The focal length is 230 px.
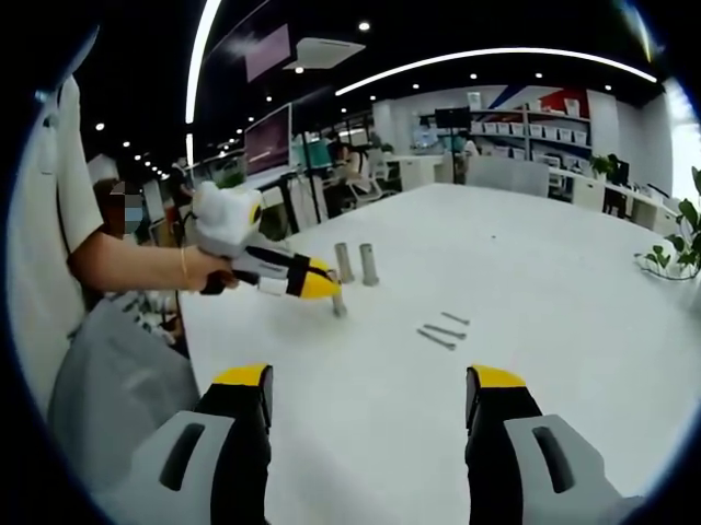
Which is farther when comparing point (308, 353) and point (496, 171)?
point (496, 171)

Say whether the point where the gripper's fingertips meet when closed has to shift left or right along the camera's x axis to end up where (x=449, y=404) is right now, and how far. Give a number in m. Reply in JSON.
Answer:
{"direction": "right", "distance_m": 0.075}

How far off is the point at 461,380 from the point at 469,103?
5.791 m

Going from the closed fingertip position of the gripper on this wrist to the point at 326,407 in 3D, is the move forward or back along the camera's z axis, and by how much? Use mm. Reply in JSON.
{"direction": "forward", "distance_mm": 63}

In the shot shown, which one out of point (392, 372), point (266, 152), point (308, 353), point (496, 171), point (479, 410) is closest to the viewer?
point (479, 410)

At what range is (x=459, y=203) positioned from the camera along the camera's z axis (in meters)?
0.720

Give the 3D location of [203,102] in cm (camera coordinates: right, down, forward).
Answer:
(-286.6, -297.4, 261.4)

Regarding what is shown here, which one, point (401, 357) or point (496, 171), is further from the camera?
point (496, 171)

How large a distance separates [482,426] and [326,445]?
0.436 ft

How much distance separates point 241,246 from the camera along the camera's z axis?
0.222 m

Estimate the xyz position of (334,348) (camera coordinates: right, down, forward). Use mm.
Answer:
(-32, 95, 257)

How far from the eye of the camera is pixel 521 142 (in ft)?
11.328

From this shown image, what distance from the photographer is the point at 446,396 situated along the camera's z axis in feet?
0.588

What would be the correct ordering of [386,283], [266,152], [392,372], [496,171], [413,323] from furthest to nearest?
[496,171] > [266,152] > [386,283] > [413,323] > [392,372]

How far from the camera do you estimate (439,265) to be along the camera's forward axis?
0.388 m

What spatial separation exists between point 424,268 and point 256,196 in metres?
0.284

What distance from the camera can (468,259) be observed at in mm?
389

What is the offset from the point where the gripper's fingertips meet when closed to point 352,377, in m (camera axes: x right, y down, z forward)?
(-0.014, 0.051, 0.092)

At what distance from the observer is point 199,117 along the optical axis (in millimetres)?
2989

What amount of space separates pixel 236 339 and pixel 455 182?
411.7cm

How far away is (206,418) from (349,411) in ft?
0.453

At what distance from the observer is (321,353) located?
0.252m

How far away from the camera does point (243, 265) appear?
8.82 inches

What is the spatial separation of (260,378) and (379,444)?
0.370ft

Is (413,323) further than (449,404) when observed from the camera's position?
Yes

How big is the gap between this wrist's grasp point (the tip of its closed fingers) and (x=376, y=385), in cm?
9.7

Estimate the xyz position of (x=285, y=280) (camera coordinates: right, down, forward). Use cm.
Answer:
(-8.3, 1.5, 24.2)
